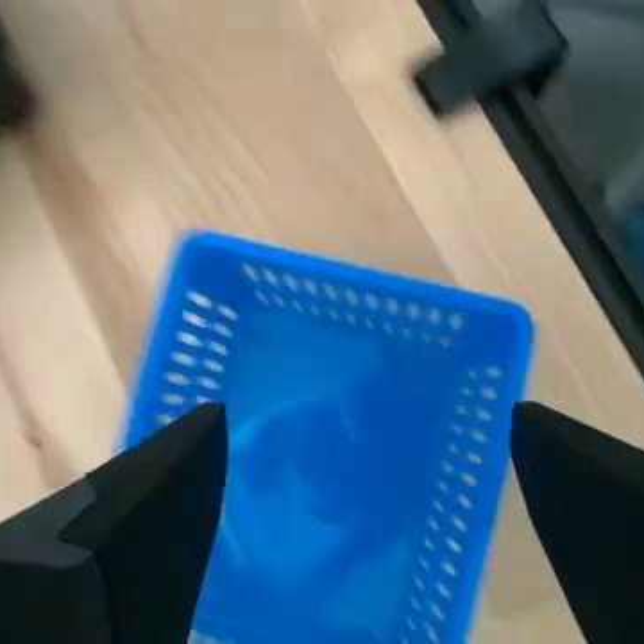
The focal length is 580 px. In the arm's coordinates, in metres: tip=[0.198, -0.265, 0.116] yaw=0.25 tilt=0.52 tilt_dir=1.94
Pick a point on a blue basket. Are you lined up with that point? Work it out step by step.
Blue basket: at (360, 364)
Going straight down, the gripper lands at: (363, 425)
Offset right in the image ≈ -0.001 m
Offset up in the image ≈ 0.025 m
Image right, in the arm's axes = (cos(yaw), sin(yaw)) = (cos(0.25), sin(0.25)) = (0.969, 0.247)
Image up, in the arm's axes = (-sin(yaw), cos(yaw)) = (-0.247, 0.969)
Move = offset right * image right + offset up * image up = -0.001 * (0.969, 0.247) + 0.025 * (-0.247, 0.969) = (-0.007, 0.024) m
Goal = tip + move = (0.198, -0.265) + (-0.007, 0.024) = (0.191, -0.241) m
Length of the move = sqrt((-0.007)^2 + 0.024^2) = 0.025 m
Lined up (within 0.02 m)? 0.025 >= 0.02, so no
